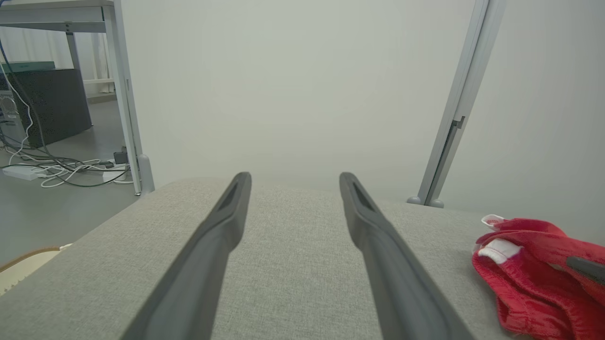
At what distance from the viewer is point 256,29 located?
0.64 m

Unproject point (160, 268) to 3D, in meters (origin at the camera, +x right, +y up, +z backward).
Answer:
(-0.161, -0.122, -0.261)

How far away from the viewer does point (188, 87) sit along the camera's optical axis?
0.74 meters

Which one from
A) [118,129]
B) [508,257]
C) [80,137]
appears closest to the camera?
[508,257]

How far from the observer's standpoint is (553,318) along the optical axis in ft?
0.60

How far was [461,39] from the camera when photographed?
0.56m

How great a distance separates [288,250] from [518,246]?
0.846 ft

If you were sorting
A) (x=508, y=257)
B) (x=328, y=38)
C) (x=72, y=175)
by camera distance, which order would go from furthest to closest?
(x=72, y=175), (x=328, y=38), (x=508, y=257)

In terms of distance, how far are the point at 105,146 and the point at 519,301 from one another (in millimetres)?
2076

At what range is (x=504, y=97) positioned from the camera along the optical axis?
1.934 feet

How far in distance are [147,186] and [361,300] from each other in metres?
0.97

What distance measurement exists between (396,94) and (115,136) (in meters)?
2.02

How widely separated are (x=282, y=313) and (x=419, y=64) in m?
0.64

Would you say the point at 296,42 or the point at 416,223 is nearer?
the point at 416,223

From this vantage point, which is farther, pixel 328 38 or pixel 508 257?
pixel 328 38

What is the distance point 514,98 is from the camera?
58.5 centimetres

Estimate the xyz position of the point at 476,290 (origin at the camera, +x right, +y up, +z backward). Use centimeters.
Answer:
(19.8, -14.6, -25.4)

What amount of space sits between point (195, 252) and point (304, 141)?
0.68 m

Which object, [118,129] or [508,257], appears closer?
[508,257]

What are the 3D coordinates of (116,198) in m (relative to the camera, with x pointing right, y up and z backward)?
(-0.874, -0.171, -1.078)

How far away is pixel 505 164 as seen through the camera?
64.9cm

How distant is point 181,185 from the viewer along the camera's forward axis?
470 mm

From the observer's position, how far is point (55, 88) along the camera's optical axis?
1486 mm
